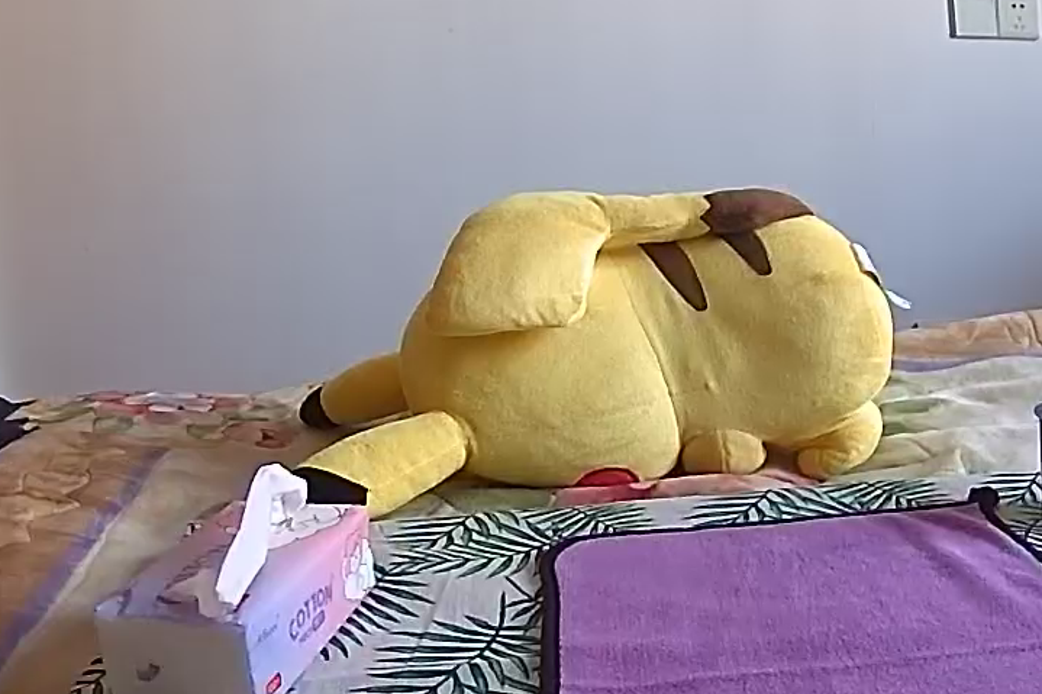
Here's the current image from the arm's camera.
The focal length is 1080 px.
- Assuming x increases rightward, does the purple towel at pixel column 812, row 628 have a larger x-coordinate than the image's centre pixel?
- yes
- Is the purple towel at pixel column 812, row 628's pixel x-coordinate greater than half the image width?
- yes
